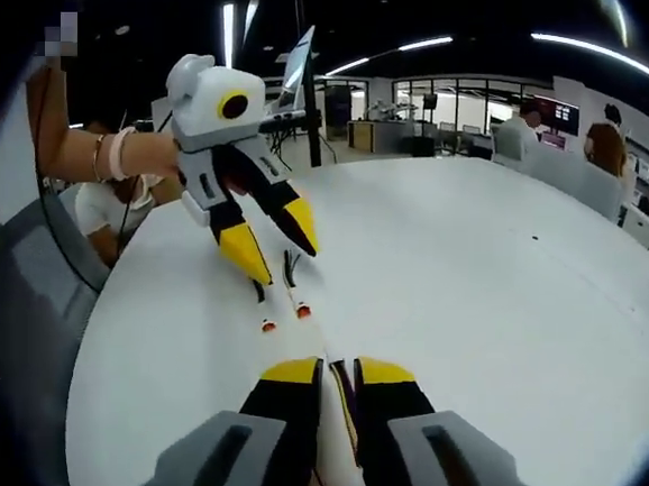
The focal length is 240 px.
what is distance of the spot at x=291, y=245 to the camera 26.7cm
Is the spot at x=467, y=101 more in the foreground than the spot at x=158, y=405? no
How long would a straight line from the spot at x=460, y=407 to the spot at x=229, y=115 be? 25.5cm
Which of the spot at x=450, y=402 and the spot at x=441, y=168 is at the greater distance from the camera? the spot at x=441, y=168
depth from camera for the spot at x=229, y=115 15.4cm
is the camera less than 18cm away from the spot at x=460, y=407 yes
Between the spot at x=467, y=101 and the spot at x=450, y=402, how far is it? 582.7cm
